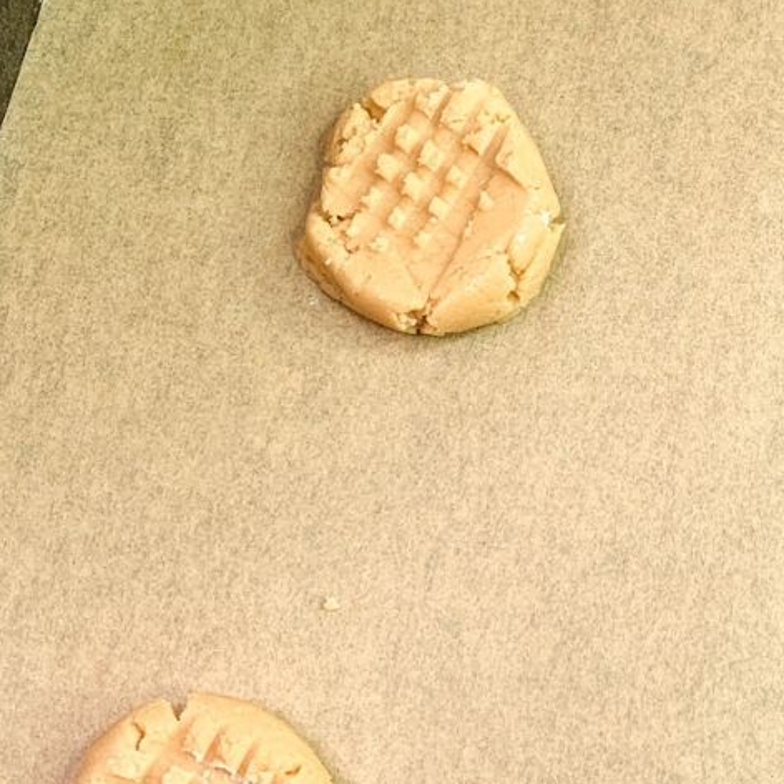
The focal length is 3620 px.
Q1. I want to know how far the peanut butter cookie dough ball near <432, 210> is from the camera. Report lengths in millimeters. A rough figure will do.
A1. 662 millimeters

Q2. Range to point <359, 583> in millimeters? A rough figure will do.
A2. 655 millimeters

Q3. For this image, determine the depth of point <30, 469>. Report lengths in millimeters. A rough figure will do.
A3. 661 millimeters

